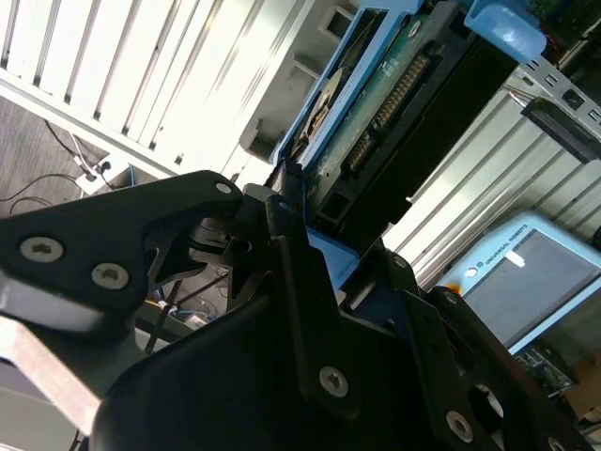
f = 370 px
What is the depth value of the spot at (47, 26) in centimetres? Just the number. -> 44.3
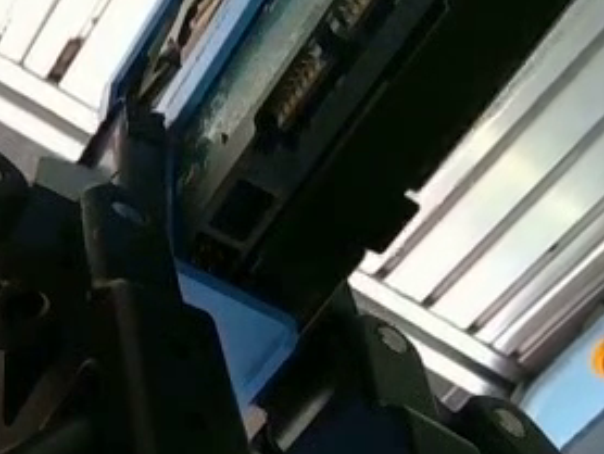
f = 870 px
What is the depth value of the spot at (255, 83) in centimetres? Just the number. -> 13.5
